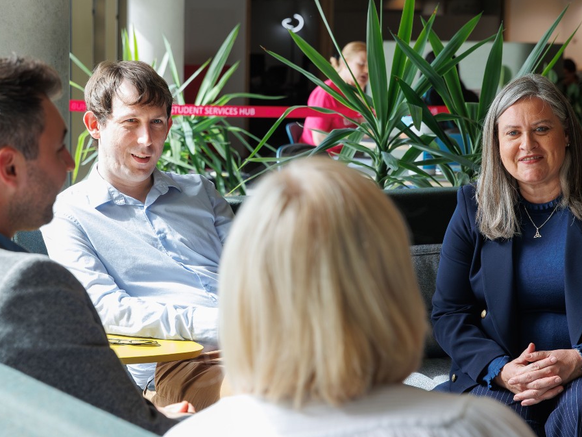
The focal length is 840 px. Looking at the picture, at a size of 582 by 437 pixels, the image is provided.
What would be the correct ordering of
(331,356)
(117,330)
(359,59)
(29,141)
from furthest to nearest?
(359,59) > (117,330) > (29,141) > (331,356)

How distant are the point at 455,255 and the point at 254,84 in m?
8.66

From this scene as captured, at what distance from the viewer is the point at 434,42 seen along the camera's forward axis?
3515mm

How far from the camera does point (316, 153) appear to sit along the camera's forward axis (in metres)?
3.36

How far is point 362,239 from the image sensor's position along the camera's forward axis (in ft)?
2.96

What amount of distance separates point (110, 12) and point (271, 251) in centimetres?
902

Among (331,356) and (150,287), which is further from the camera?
(150,287)

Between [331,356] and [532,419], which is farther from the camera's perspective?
[532,419]

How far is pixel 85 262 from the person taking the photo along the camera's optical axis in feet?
7.27

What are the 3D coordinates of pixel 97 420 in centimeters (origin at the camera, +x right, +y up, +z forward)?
(-22, -23, 96)

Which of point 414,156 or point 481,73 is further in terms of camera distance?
point 481,73

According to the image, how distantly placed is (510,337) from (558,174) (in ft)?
1.53

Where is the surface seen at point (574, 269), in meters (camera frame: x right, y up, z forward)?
(0.72, -0.13, 2.14)

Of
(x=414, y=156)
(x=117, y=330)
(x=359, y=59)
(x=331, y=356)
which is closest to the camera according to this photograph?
(x=331, y=356)

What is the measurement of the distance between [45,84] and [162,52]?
6438 mm

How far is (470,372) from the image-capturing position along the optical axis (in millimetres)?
2213

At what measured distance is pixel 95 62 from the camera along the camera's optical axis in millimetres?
9290

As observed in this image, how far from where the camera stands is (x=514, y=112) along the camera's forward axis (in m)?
2.31

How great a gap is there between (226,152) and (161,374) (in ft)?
5.93

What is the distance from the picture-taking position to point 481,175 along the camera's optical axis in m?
2.38

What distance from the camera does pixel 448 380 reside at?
257cm

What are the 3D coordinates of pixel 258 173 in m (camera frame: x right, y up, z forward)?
(-0.13, 0.18, 3.36)

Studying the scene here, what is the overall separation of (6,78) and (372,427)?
85 centimetres
